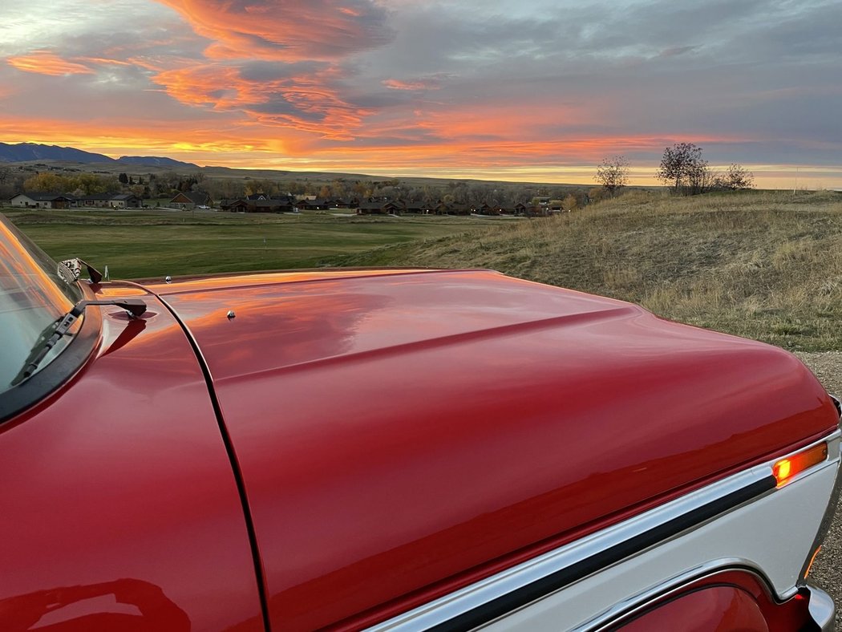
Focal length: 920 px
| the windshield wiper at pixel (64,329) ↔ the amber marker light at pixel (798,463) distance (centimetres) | 129 |
